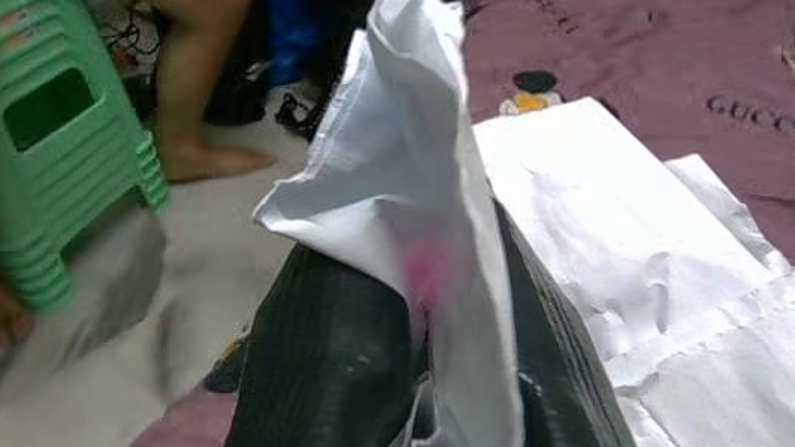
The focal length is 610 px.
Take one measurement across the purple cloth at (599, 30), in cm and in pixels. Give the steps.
True size: about 40.6 cm
Edge pixels: (469, 2), (793, 73)
Apparent size = sqrt((793 - 469)^2 + (73 - 2)^2) = 332 px
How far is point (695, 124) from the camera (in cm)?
63.7
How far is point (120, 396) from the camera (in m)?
0.90
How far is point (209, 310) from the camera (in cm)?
101.0
